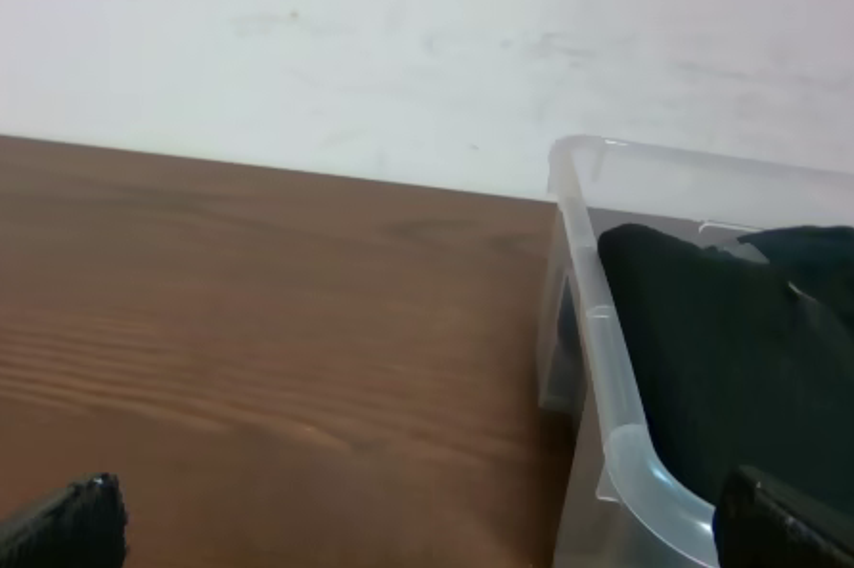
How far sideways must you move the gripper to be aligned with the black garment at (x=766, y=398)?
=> Right 10.3 centimeters
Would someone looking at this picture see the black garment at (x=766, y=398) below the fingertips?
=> No
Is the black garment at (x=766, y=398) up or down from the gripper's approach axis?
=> Down
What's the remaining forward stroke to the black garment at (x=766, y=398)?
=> 7.2 centimeters
